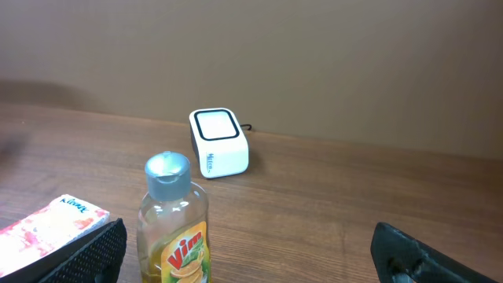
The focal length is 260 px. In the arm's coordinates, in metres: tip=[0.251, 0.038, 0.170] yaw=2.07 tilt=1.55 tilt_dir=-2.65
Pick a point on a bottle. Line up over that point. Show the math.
Bottle: at (171, 232)
Where the gripper would land: below the picture
Error right in the picture ≈ -0.053 m
Error up in the picture ≈ 0.069 m
Picture right, in the arm's axes = (cos(yaw), sin(yaw)) = (cos(2.07), sin(2.07)) = (-0.479, 0.878)
Picture up, in the arm's axes = (-sin(yaw), cos(yaw)) = (-0.878, -0.479)
Move = error right × picture right + error up × picture up = -0.053 × (-0.479, 0.878) + 0.069 × (-0.878, -0.479) = (-0.035, -0.080) m
New position = tip + move = (0.251, 0.038) + (-0.035, -0.080) = (0.216, -0.042) m
Length of the move = √((-0.035)² + (-0.080)²) = 0.087 m
Lined up already (within 0.02 m)? 0.087 ≥ 0.02, so no
